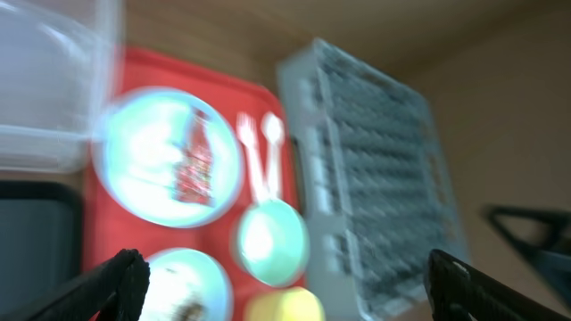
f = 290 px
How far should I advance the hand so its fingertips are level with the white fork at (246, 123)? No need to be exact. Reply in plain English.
About 0.39m, forward only.

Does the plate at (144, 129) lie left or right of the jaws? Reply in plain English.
Left, judging by the image.

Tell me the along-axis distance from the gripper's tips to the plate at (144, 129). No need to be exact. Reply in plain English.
Close to 0.28m.

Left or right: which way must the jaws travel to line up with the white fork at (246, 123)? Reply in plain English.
Left!

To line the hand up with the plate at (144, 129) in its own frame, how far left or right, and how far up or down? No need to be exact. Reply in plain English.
The alignment correction needed for the plate at (144, 129) in the gripper's own frame is 0.18m to the left and 0.05m down.

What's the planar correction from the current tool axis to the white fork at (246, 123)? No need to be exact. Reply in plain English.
The gripper should go 0.07m to the left and 0.08m down.

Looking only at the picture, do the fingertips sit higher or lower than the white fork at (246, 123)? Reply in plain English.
The fingertips are lower in the picture.

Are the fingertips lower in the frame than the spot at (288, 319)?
No.

